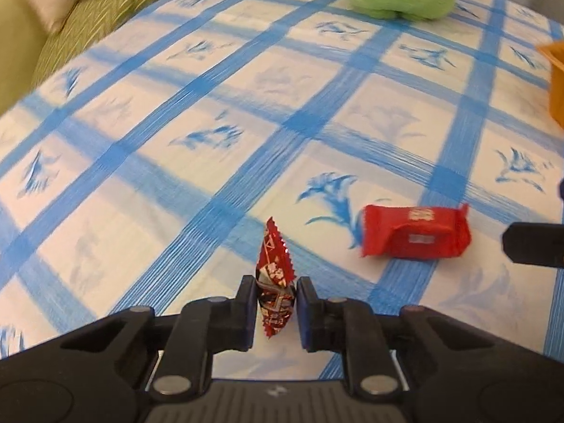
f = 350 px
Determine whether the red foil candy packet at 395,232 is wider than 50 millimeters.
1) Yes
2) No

2)

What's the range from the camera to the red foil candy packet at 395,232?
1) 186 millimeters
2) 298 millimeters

1)

